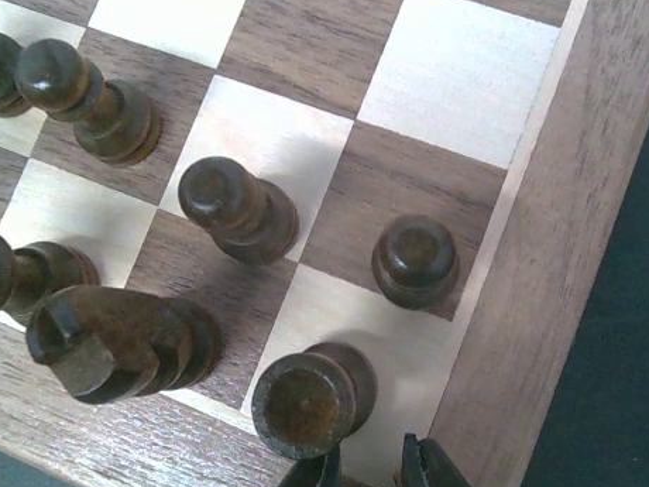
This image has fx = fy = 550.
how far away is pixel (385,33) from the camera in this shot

About 11 cm from the camera.

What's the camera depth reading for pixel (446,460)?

Depth: 8 cm.

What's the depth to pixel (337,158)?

Estimated at 11 cm.

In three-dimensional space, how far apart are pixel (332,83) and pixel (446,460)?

Approximately 7 cm.

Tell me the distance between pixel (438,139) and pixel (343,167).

It comes to 2 cm.

